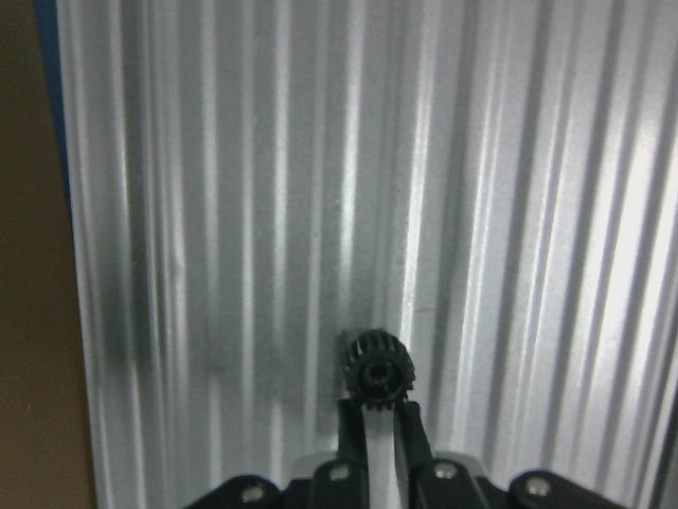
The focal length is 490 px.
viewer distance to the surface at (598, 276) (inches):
6
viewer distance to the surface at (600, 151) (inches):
6
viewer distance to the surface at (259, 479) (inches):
4
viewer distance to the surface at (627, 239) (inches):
6
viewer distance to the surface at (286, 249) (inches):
6
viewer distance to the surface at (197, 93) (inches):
5
